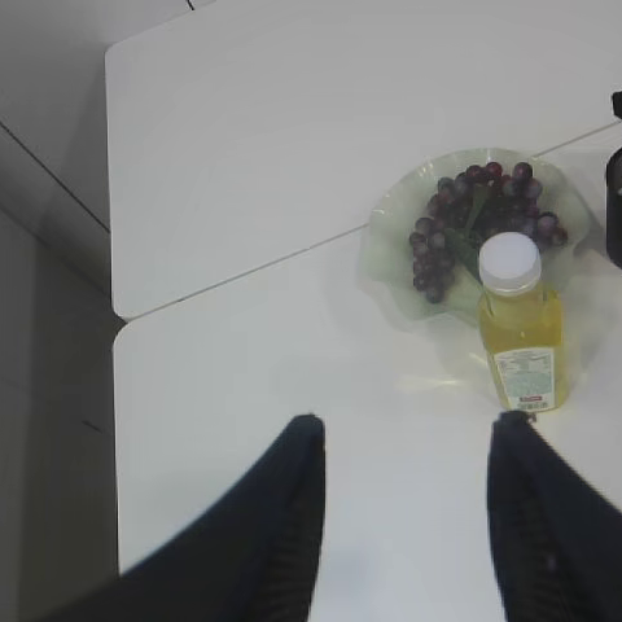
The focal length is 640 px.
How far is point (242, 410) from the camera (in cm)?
64.1
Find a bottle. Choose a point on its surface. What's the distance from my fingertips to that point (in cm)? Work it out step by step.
Where the fingertips would meet: pixel (405, 458), depth: about 12.0 cm
Bottle: pixel (520, 310), depth: about 43.7 cm
Forward = object depth - fingertip depth = 43.7 - 12.0 = 31.7 cm
Right of the fingertips: about 8.5 cm
Down from the fingertips: about -1.8 cm
Distance = sqrt(forward^2 + right^2 + down^2) = sqrt(31.7^2 + 8.5^2 + (-1.8)^2) = 32.9 cm
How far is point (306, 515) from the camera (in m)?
0.101
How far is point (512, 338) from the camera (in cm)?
45.9
